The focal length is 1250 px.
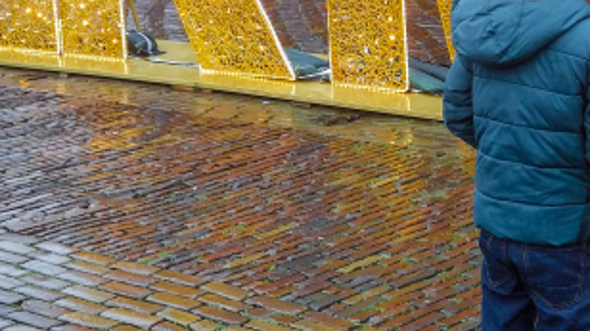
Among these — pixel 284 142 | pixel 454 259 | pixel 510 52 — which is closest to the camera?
pixel 510 52

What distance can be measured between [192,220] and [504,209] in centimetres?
289

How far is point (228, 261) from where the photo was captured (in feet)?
16.9

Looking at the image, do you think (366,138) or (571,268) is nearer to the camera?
(571,268)

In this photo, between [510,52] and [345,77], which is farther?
[345,77]

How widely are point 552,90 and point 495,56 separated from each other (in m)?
0.16

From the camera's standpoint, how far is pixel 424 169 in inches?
250

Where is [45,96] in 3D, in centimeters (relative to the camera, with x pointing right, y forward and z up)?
(-160, 841, 45)

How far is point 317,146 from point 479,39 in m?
4.01

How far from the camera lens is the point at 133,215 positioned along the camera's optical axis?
584 cm

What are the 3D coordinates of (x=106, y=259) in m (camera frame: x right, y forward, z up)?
(-0.75, 5.25, -0.37)

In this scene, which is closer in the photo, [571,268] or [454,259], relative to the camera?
[571,268]

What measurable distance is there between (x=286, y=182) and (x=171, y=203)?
589 millimetres

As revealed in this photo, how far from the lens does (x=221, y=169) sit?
6.52 meters

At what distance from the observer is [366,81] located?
26.2 ft

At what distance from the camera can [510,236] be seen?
2954mm

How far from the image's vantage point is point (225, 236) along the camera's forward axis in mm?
5456

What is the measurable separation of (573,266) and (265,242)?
2.56 m

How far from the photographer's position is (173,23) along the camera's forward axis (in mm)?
11047

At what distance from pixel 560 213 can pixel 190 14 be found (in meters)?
5.94

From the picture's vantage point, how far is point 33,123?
303 inches

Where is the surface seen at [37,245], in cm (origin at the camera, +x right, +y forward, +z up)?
(-106, 547, -33)

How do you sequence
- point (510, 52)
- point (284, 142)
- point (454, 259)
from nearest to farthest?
point (510, 52) < point (454, 259) < point (284, 142)
